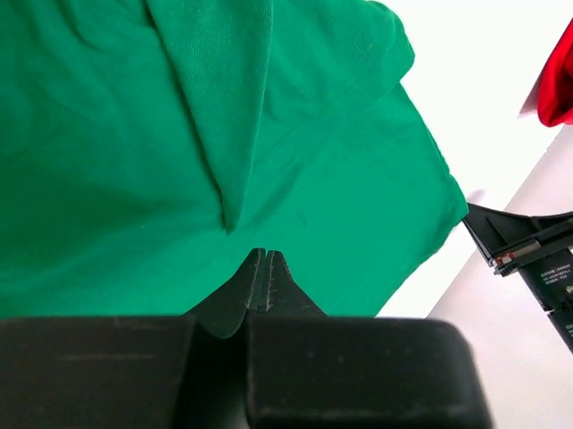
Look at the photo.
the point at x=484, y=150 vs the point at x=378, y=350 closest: The point at x=378, y=350
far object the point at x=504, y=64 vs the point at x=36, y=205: The point at x=504, y=64
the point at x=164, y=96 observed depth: 152 millimeters
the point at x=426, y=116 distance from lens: 294 millimeters
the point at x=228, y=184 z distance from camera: 188 millimeters
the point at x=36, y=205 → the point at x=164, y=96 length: 71 millimeters
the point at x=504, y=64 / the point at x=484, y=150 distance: 115 millimeters
